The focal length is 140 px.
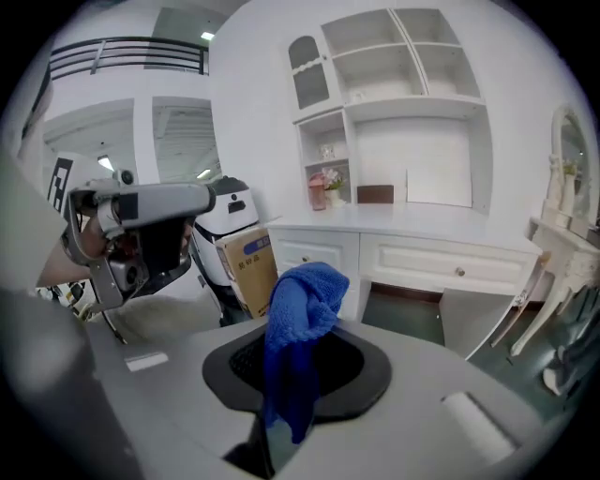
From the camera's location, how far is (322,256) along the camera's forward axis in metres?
0.506

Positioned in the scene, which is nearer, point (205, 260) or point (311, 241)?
point (311, 241)

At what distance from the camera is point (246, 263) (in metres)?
0.833

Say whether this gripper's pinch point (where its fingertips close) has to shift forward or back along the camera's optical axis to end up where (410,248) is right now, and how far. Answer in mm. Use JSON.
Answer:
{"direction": "forward", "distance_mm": 221}

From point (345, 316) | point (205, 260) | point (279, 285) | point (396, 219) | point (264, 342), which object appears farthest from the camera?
point (205, 260)

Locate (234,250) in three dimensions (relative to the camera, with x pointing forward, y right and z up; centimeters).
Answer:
(76.4, -37.4, -4.3)

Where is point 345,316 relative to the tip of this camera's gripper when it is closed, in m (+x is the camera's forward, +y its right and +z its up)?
(0.454, 0.203, -0.265)

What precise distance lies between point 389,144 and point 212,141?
3.741m

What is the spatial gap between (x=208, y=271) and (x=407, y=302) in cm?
166.8

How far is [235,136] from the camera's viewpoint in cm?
122.9

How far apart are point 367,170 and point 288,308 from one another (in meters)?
0.962

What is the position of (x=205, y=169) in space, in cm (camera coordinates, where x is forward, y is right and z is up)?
(400.7, -325.2, 255.4)

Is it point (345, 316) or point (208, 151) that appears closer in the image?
point (345, 316)

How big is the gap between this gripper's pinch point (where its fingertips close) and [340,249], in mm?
375

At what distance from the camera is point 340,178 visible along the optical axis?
28.05 inches

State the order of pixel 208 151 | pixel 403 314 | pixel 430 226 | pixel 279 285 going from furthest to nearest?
pixel 208 151 → pixel 403 314 → pixel 430 226 → pixel 279 285

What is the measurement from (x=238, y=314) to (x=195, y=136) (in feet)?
11.328

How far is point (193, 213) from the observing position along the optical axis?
0.355ft

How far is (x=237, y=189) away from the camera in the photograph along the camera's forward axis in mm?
1065

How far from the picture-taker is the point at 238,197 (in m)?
1.071

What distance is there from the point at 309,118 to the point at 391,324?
1363 millimetres

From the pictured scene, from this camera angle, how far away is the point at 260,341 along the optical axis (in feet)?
0.231

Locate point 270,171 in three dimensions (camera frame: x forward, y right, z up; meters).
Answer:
(1.174, -0.268, 0.650)

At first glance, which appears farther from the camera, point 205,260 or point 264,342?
point 205,260

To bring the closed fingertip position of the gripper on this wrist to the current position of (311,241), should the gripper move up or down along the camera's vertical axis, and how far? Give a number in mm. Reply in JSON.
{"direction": "up", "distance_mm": 60}

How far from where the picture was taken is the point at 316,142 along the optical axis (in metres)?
0.824

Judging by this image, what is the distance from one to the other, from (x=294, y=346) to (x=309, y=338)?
1.1 cm
